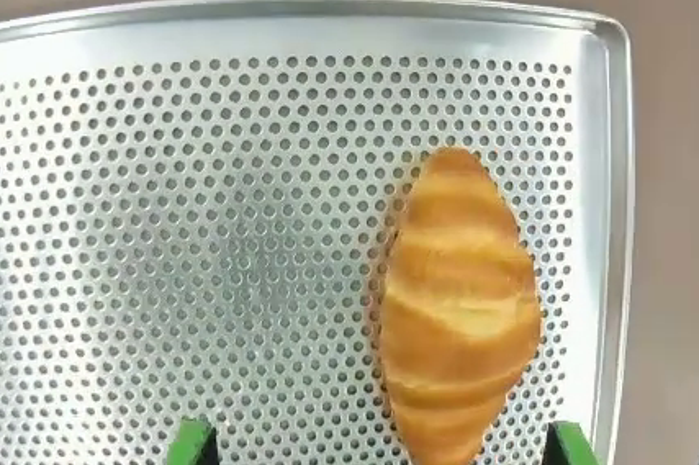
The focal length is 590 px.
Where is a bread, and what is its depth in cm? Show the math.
Location: (462, 306)
Edge pixels: (381, 304), (540, 327)
Span in the image = √((540 − 381)² + (327 − 304)²) = 161 px
Actual span ≈ 6.6 cm
Depth = focal length × actual span / span in the image = 590 × 6.6 / 161 = 24.2 cm
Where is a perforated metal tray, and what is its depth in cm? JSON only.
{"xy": [123, 210], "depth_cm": 23.4}
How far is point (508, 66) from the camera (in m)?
0.260
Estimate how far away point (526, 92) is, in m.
0.262
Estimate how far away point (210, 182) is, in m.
0.242
